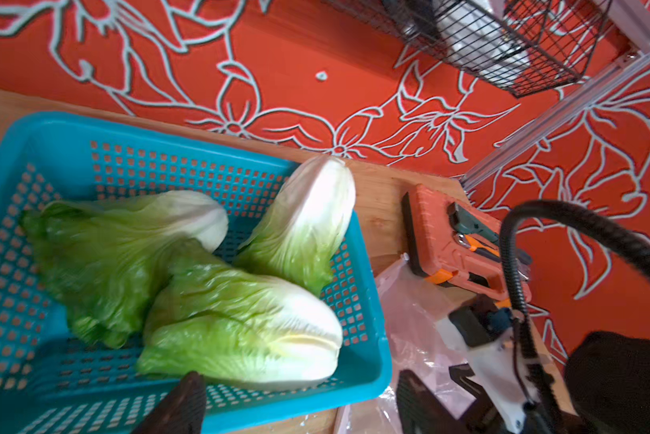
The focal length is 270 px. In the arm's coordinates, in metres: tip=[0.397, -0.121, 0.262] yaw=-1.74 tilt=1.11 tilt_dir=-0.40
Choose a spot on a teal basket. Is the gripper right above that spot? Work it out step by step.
Teal basket: pixel (36, 124)
Spot straight below the gripper: (222, 405)
Offset right in the image ~ -0.192 m
Offset up in the image ~ 0.190 m
Image right, in the arm's axes = (cos(yaw), sin(yaw)) = (cos(-1.74), sin(-1.74)) = (-0.168, -0.986)
Image up, in the arm's axes = (-sin(yaw), cos(yaw)) = (0.986, -0.168)
Move = offset right * image right + offset up * image up = -0.192 * (-0.168, -0.986) + 0.190 * (0.986, -0.168) = (0.220, 0.157) m
New position = tip + move = (0.397, -0.121) + (0.220, 0.157) = (0.617, 0.036) m
Length of the move = sqrt(0.220**2 + 0.157**2) = 0.270 m
Lined up (within 0.02 m)? 0.270 >= 0.02, so no
